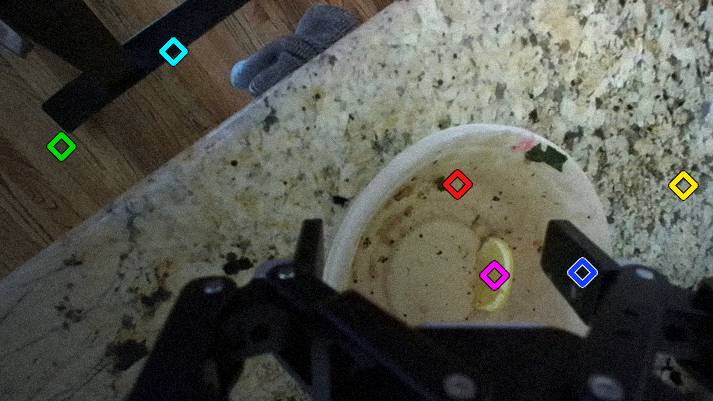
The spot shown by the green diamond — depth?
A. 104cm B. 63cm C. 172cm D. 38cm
A.
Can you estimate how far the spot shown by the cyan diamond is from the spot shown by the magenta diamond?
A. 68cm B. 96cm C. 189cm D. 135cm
B.
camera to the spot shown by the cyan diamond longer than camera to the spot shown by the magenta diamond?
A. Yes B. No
A.
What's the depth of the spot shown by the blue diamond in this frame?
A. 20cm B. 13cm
B.
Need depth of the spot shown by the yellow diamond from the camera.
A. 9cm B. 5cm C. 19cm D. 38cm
D.
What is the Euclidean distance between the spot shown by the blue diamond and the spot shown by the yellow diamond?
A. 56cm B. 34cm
B.
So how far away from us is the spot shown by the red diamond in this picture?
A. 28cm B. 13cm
A.
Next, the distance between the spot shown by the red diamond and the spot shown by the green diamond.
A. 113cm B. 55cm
A.
